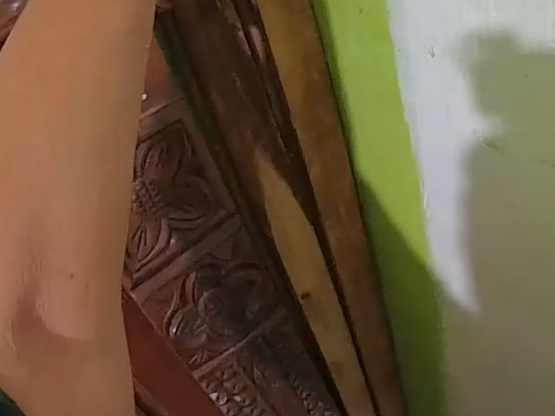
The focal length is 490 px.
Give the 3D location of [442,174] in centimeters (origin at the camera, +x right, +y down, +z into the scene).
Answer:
(16.0, -3.4, 46.2)

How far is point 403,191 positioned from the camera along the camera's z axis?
21.26 inches

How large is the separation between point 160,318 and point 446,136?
0.300 metres

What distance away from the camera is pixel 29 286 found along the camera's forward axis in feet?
0.530

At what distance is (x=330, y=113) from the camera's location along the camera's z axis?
1.809ft

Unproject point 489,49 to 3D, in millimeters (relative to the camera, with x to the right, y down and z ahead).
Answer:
(155, -121, 329)

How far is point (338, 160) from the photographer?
0.586 metres

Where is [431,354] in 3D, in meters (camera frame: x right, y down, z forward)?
(0.243, 0.234, 0.733)

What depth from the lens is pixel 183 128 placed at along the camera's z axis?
14.16 inches

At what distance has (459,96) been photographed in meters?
0.385

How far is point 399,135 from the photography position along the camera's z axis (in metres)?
0.484

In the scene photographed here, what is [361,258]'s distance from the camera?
69.1 cm

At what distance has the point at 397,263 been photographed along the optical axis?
652 millimetres
